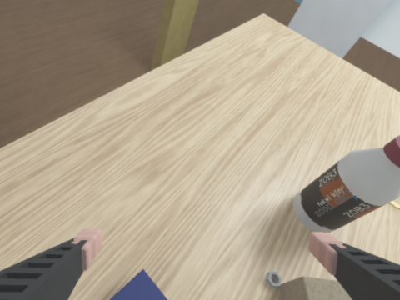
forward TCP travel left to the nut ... 11.0 centimeters
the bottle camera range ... 24.2 centimeters
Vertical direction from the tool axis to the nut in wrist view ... Down
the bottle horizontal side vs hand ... Right
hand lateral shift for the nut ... 7.4 centimeters to the right
